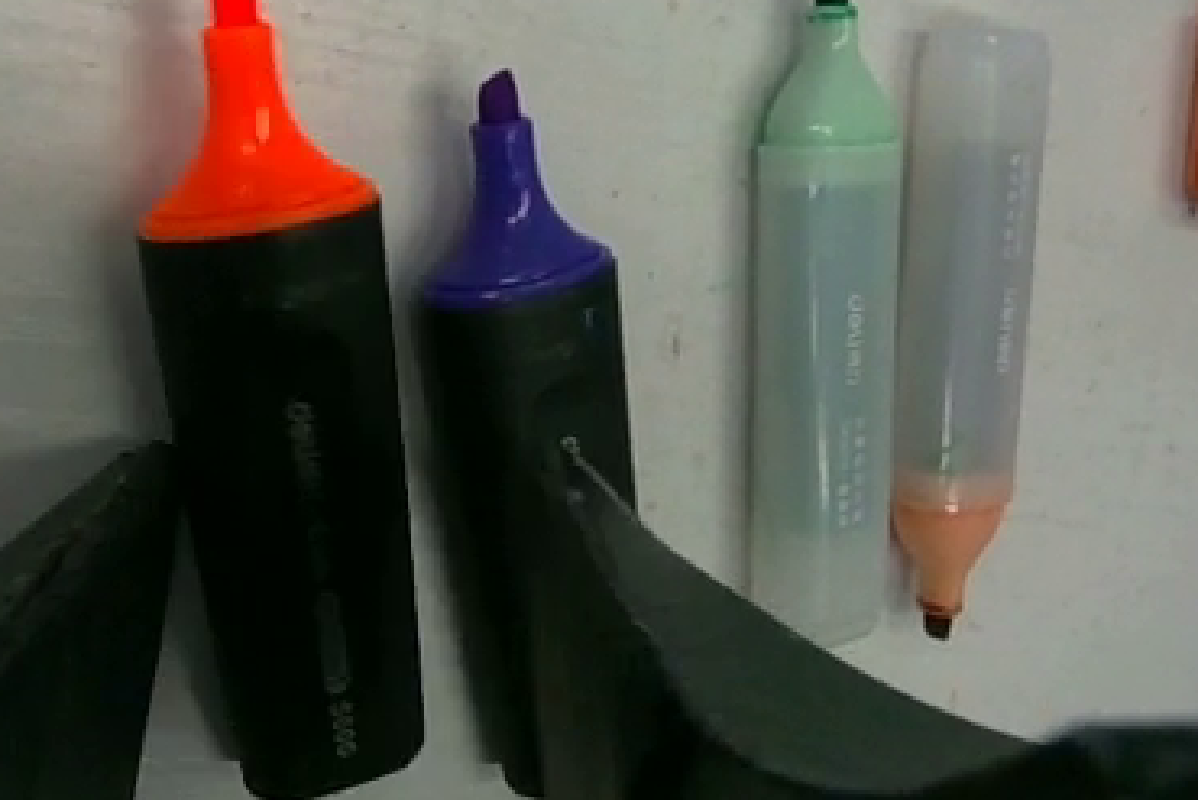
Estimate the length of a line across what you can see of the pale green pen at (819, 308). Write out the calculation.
Real size ≈ 2.3 cm
Edge pixels: (750, 306), (896, 311)
Size in pixels = √((896 − 750)² + (311 − 306)²) = 146 px
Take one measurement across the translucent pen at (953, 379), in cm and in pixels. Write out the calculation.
Real size ≈ 10.3 cm
Edge pixels: (930, 635), (986, 22)
Size in pixels = √((986 − 930)² + (635 − 22)²) = 616 px
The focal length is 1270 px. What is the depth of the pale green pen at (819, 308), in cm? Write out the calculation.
Distance = focal length × real size / size in pixels = 1270 × 2.3 / 146 = 20.0 cm
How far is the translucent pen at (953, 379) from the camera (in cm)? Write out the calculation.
Distance = focal length × real size / size in pixels = 1270 × 10.3 / 616 = 21.2 cm
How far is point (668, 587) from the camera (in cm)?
10.4
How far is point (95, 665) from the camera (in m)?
0.11
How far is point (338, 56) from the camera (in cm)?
15.7
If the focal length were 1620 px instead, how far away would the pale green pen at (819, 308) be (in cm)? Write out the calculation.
Distance = focal length × real size / size in pixels = 1620 × 2.3 / 146 = 25.5 cm
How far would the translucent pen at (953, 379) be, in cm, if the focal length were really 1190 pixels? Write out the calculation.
Distance = focal length × real size / size in pixels = 1190 × 10.3 / 616 = 19.9 cm
